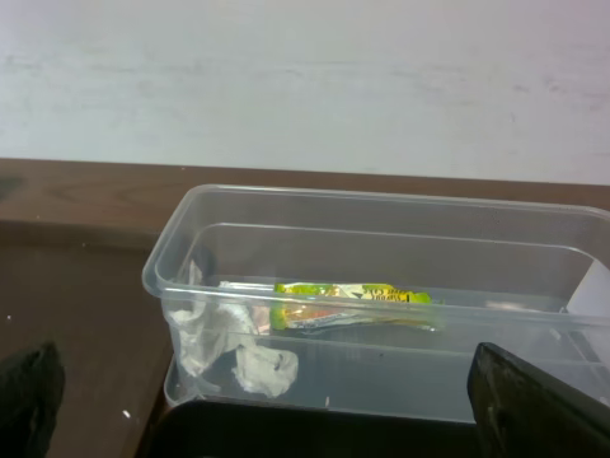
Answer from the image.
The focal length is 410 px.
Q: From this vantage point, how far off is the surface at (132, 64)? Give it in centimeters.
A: 54.1 cm
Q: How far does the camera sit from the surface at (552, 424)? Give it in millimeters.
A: 72 mm
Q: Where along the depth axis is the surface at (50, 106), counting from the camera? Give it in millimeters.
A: 566 mm
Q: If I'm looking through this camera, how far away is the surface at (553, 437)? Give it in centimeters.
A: 7.2 cm
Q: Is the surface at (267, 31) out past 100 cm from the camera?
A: No
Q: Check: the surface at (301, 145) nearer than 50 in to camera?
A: Yes
